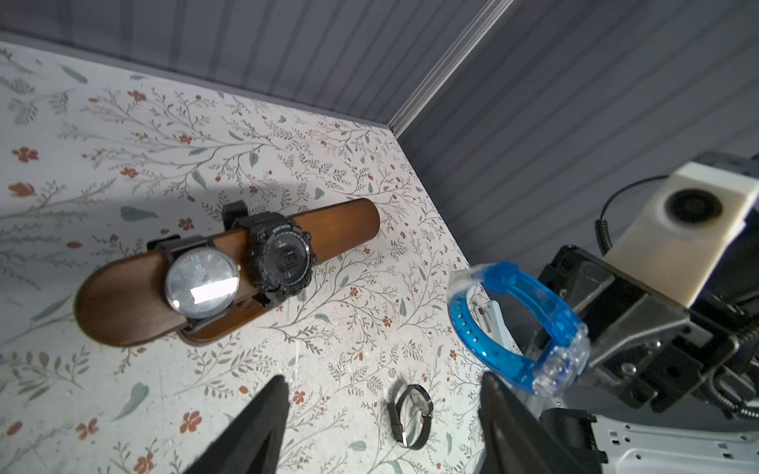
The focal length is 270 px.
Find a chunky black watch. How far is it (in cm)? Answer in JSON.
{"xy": [280, 259], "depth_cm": 19.0}
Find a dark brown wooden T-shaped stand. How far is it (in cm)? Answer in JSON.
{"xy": [125, 313], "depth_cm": 13.5}
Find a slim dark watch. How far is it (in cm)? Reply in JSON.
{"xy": [420, 397], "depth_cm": 38.1}
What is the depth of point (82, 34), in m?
0.34
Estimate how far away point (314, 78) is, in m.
0.59
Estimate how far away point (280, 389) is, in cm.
8.8
